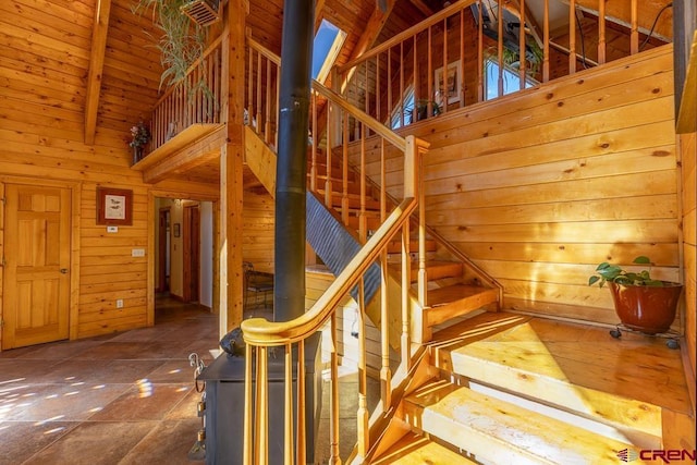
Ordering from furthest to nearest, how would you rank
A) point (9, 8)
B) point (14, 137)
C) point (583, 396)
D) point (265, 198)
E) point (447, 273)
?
point (265, 198) → point (14, 137) → point (9, 8) → point (447, 273) → point (583, 396)

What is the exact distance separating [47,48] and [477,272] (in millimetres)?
4799

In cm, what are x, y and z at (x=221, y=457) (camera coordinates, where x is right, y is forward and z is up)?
(-62, 153, -109)

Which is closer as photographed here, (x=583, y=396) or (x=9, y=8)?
(x=583, y=396)

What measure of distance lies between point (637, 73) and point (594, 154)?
1.60 feet

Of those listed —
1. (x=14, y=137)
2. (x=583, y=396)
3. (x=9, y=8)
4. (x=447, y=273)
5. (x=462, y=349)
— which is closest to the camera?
(x=583, y=396)

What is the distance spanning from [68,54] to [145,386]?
3581 mm

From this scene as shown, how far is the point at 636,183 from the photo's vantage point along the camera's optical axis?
1838mm

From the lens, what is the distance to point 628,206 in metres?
1.86

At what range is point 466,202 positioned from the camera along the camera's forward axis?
254cm

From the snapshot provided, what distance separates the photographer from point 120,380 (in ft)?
9.23

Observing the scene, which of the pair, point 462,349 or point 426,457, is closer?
point 426,457

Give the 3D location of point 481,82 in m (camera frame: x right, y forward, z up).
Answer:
(1.07, 2.52, 1.20)

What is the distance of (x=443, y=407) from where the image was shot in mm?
1409

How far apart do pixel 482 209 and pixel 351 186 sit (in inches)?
44.3

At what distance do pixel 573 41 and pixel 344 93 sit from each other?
7.35ft

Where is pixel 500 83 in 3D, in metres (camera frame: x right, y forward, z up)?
(1.15, 2.38, 1.13)

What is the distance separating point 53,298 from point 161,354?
1767 mm

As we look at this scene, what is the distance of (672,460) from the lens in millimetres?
1001

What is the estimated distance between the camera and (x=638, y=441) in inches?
45.1

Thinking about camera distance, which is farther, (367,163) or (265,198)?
(265,198)

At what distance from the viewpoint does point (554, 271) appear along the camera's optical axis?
211 cm

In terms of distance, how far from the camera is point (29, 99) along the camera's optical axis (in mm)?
3615
